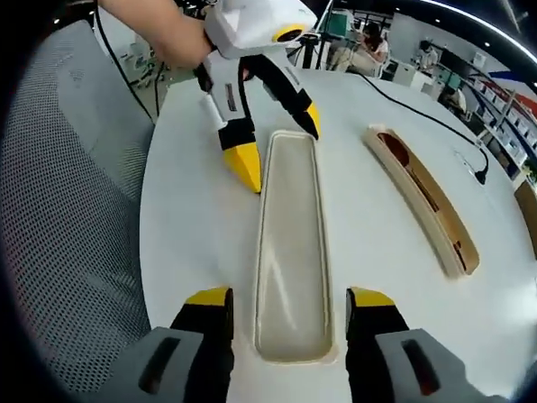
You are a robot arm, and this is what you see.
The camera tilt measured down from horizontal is 54 degrees.
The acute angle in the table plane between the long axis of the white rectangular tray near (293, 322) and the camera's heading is 2 degrees.
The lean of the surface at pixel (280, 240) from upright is 90 degrees.
